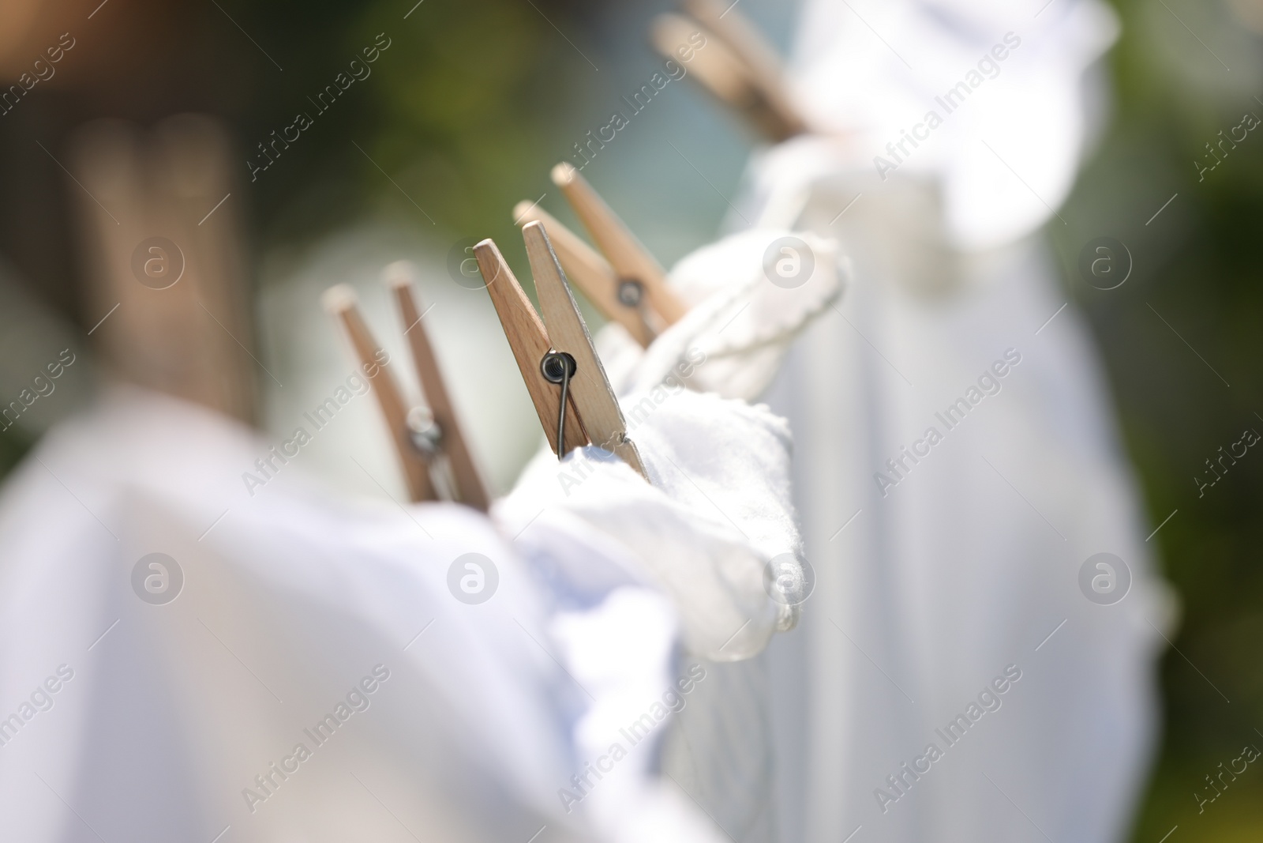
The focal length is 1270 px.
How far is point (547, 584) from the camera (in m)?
0.243
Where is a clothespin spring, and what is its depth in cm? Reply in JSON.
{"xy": [561, 375], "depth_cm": 25.3}
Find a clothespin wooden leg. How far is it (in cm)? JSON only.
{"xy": [578, 349], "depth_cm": 25.2}
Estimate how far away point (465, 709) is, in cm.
21.5
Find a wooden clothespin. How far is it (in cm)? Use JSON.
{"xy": [555, 353], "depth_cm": 25.2}
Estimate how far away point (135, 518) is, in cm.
20.5
